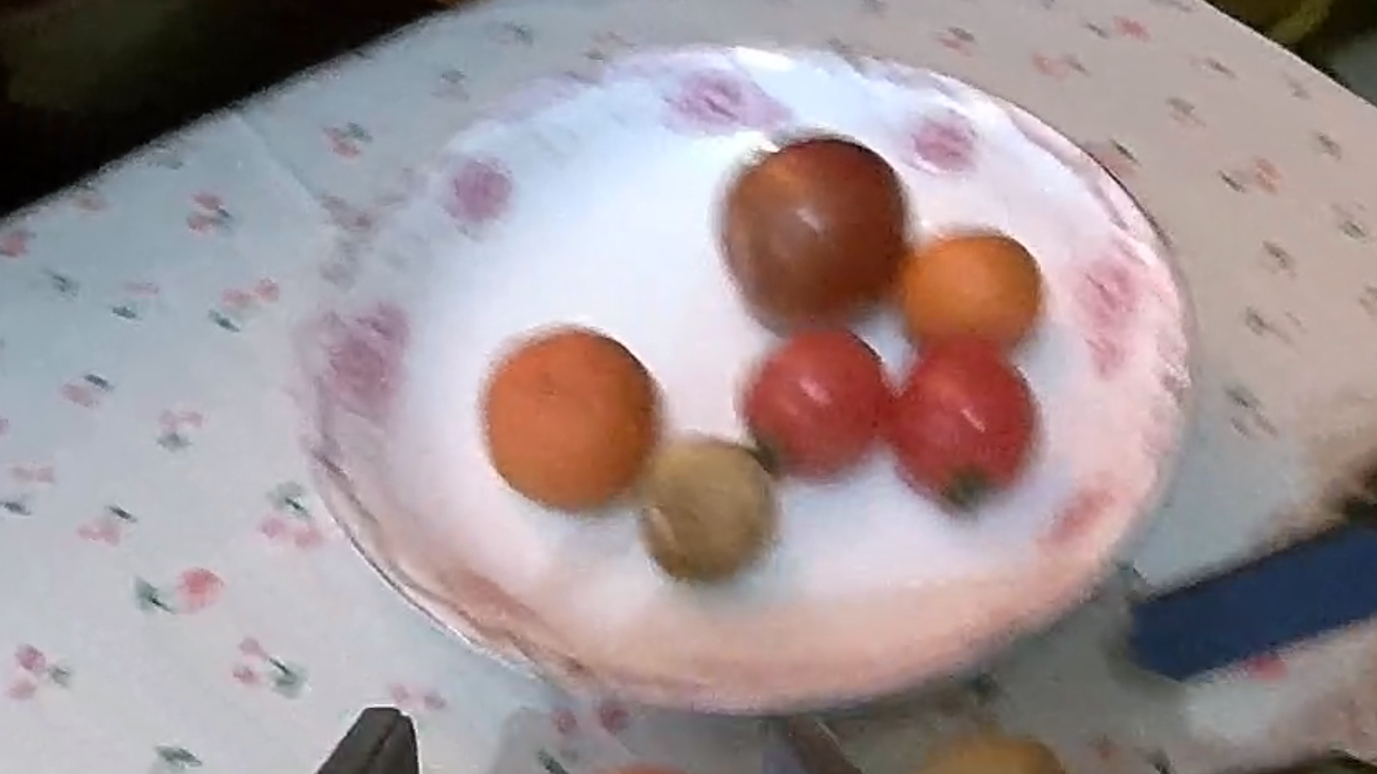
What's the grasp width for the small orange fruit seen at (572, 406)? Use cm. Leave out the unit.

3.4

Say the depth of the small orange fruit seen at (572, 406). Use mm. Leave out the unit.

233

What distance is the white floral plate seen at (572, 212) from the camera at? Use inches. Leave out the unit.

11.7

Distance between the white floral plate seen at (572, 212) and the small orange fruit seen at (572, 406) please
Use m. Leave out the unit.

0.081

